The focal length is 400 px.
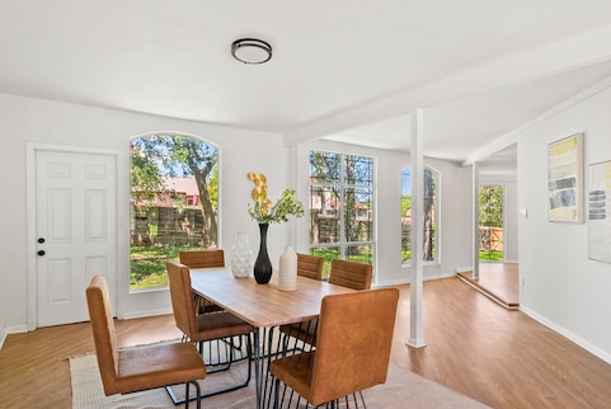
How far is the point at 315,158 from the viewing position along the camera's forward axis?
6.58 meters

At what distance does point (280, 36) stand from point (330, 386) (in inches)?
87.5

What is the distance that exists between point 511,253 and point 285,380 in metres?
9.99

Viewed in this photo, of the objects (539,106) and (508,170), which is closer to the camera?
(539,106)

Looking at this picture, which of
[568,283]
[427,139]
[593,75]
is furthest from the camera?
[427,139]

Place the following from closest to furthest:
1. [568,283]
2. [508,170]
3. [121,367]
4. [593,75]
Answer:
[121,367] → [593,75] → [568,283] → [508,170]

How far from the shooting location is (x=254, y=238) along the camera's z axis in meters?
5.79

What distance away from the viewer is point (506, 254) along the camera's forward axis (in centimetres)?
1019

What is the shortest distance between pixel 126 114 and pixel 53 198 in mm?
1238

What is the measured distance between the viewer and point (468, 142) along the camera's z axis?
6.31 metres

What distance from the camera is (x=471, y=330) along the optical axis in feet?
13.8

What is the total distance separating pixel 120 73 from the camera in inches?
140

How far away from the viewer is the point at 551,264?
4.30m

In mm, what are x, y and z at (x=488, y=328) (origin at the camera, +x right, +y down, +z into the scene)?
(2061, 1393, 4302)

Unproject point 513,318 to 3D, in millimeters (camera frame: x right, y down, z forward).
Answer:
(2579, 1406, 4711)

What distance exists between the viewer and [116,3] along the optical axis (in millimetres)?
2398

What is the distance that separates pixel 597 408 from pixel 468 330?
5.89 feet

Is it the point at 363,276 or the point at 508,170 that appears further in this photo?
the point at 508,170

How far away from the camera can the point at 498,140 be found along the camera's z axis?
6018mm

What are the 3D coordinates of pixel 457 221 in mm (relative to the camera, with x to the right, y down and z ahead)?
(3255, 368, 8259)

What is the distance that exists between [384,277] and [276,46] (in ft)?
16.6

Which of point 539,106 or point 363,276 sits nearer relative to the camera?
point 363,276

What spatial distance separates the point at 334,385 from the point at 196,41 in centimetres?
242
